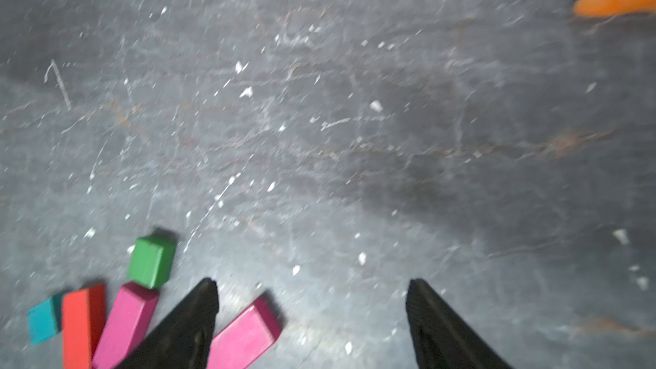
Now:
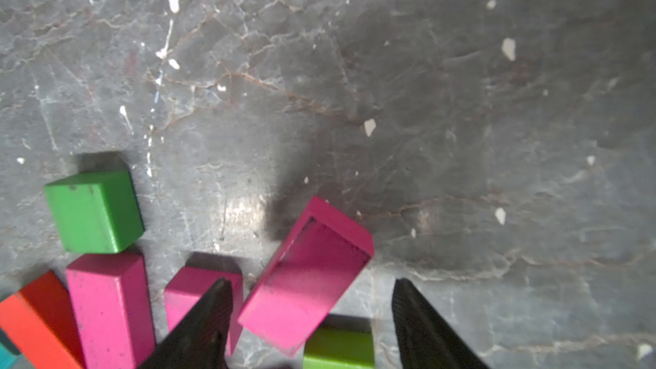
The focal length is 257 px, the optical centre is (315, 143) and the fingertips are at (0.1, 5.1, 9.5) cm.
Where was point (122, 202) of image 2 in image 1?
[167, 260]
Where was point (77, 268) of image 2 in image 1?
[126, 288]
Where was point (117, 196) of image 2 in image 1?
[166, 256]
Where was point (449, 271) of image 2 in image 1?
out of view
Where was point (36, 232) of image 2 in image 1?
[110, 258]
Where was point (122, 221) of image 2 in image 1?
[162, 271]
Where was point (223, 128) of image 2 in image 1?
[230, 242]
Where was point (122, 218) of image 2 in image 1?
[163, 269]
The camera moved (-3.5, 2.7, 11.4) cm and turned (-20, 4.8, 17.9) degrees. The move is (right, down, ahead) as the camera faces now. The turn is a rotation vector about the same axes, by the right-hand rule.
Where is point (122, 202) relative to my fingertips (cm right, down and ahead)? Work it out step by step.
Match in image 1: (167, 260)
Lens distortion: small, but non-square pixels can throw off triangulation
Depth ≈ 11.1 cm
Right of the camera ≈ -8.4 cm
Down from the camera ≈ 2.4 cm
Offset = (right, down, depth) - fingertips = (-8.4, 2.4, 11.1) - (0.1, 5.1, 9.5) = (-8.5, -2.7, 1.6) cm
If I closed now, would that point be between the fingertips? no
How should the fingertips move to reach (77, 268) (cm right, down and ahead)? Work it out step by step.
Match in image 1: (126, 288)
Lens distortion: small, but non-square pixels can throw off triangulation
Depth ≈ 11.7 cm
Right of the camera ≈ -10.9 cm
Down from the camera ≈ 5.3 cm
Offset = (right, down, depth) - fingertips = (-10.9, 5.3, 11.7) - (0.1, 5.1, 9.5) = (-11.0, 0.2, 2.2) cm
If I closed now, would that point be between the fingertips? no
